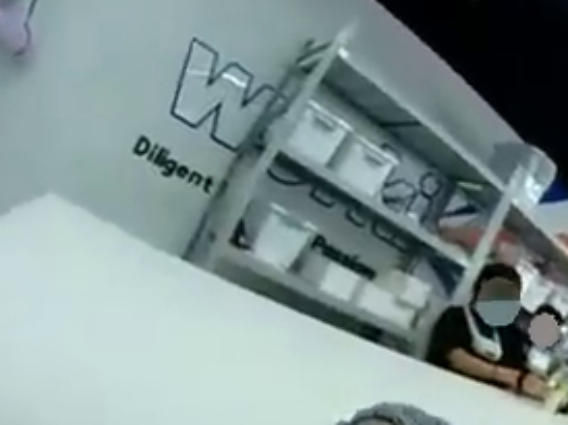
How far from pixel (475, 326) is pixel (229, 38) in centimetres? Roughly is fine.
212 centimetres
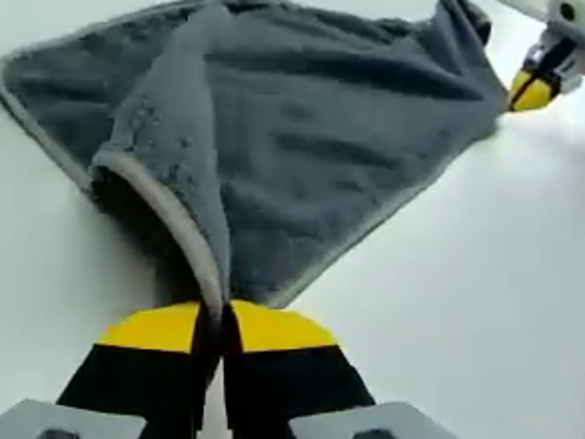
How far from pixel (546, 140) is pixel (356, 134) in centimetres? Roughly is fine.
30 centimetres
